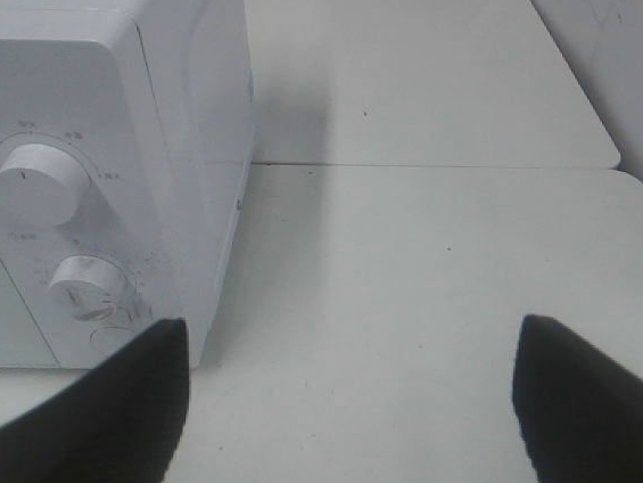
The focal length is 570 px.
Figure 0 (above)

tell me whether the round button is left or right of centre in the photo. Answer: left
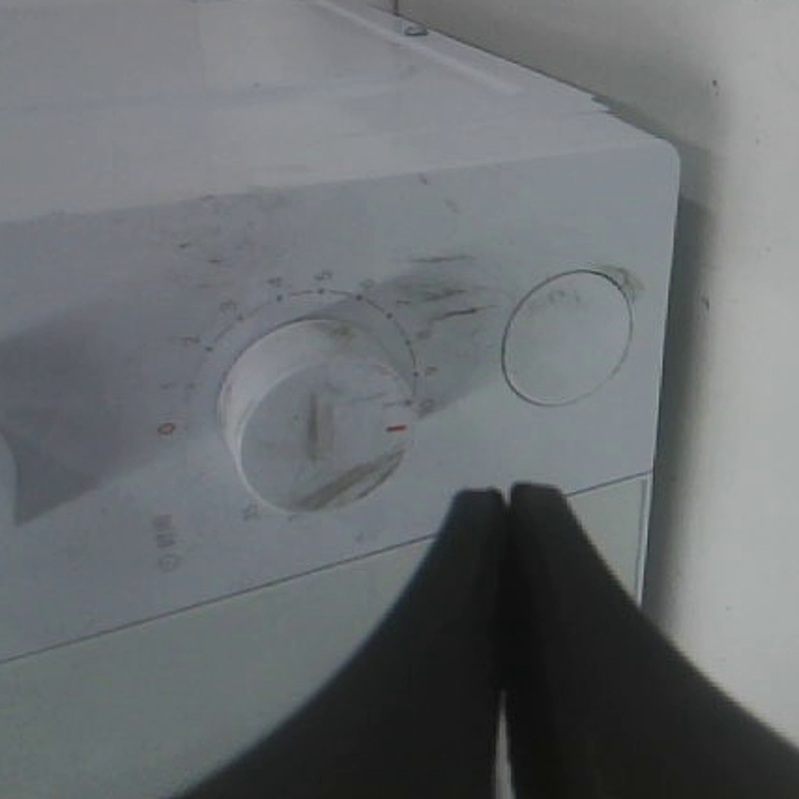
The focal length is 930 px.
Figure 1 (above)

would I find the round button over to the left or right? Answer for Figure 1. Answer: right
